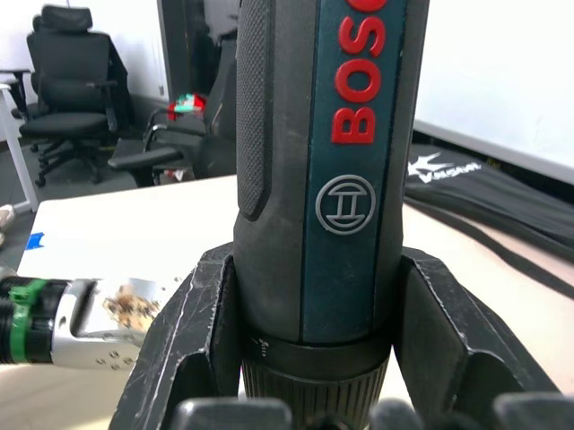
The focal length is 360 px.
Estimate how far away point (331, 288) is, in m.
0.069
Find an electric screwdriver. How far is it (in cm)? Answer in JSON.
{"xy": [327, 67], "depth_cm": 5.9}
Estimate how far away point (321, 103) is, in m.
0.060
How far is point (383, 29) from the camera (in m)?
0.059
